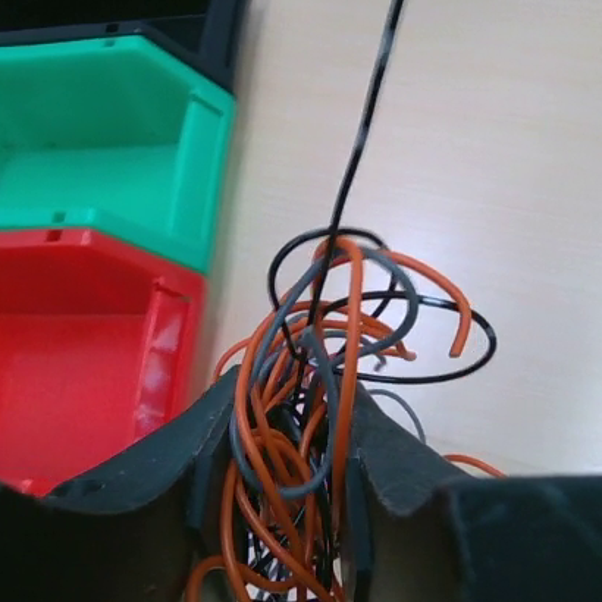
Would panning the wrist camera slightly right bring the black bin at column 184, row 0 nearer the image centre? no
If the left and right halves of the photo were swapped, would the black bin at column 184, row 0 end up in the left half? no
